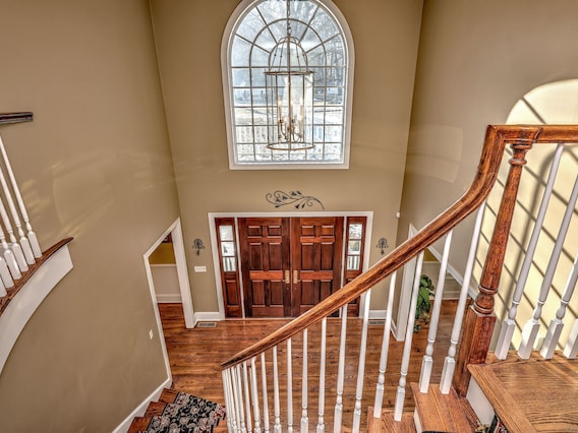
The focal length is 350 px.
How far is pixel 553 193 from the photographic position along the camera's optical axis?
2.19m

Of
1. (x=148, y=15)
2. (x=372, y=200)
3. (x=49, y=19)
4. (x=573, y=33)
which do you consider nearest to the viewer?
(x=573, y=33)

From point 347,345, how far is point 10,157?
4522 mm

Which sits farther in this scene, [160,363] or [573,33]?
[160,363]

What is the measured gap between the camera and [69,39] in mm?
2836

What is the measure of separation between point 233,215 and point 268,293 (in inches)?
59.6

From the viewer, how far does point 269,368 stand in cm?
481

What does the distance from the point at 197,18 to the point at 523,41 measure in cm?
358

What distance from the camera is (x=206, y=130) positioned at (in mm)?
4842

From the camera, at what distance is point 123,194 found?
143 inches

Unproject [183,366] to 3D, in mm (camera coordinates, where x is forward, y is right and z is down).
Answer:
(5065, -1510, 2155)

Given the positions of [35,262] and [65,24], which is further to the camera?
[65,24]

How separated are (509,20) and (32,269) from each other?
3841mm

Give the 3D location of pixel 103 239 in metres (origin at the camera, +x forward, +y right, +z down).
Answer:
(3.27, -1.72, 0.21)

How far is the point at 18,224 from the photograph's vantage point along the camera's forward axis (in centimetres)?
223

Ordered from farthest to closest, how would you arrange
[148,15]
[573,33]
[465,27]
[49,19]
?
[148,15] → [465,27] → [49,19] → [573,33]

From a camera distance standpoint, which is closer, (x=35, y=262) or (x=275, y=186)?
(x=35, y=262)

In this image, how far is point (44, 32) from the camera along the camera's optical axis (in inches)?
101

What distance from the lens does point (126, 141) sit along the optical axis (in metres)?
3.70

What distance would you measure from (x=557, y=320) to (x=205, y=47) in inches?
179

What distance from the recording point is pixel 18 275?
2.21 meters

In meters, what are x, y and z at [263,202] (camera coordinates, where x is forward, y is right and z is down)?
(5.25, -0.39, -0.20)

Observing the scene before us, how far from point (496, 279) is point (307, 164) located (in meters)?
3.96
